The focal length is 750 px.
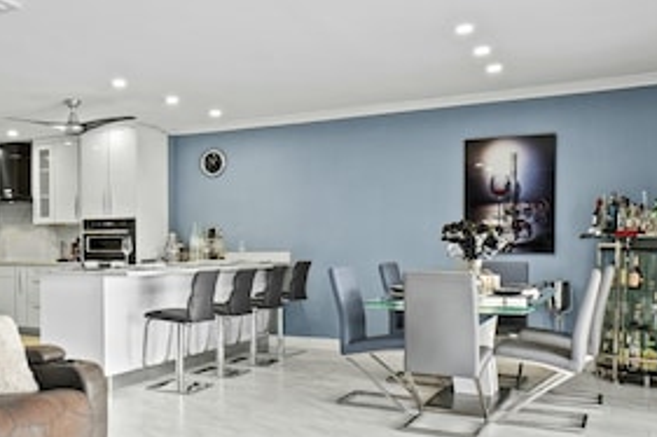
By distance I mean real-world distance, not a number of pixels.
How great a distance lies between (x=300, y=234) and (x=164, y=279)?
86.3 inches

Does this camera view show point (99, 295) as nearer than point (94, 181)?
Yes

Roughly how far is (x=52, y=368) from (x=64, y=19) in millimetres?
2336

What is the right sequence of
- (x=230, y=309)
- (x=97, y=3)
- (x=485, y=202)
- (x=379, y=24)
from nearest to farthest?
1. (x=97, y=3)
2. (x=379, y=24)
3. (x=230, y=309)
4. (x=485, y=202)

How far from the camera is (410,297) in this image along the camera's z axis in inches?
190

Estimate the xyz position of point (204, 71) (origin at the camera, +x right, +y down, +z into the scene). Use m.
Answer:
(-1.02, -1.19, 6.10)

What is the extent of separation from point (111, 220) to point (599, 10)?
525 cm

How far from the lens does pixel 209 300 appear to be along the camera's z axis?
6061mm

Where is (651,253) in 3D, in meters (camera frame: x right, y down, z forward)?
(2.52, 0.31, 6.80)

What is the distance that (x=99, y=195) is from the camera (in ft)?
27.1

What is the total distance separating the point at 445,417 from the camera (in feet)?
16.7

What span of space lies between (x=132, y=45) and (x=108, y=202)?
3.35 metres

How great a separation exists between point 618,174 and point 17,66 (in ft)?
17.1

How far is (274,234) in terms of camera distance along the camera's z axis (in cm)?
851

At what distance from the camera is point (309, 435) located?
447cm

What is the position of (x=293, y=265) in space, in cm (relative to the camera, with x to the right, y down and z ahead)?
(-38, 47, 754)

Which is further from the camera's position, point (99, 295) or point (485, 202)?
point (485, 202)

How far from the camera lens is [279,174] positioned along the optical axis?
8.50 meters

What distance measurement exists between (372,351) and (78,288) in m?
2.37

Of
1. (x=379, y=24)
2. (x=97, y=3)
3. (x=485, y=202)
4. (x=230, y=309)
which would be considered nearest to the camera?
(x=97, y=3)

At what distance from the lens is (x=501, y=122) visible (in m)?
7.68

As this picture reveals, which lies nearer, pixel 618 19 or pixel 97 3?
pixel 97 3

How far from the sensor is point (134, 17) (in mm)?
4626
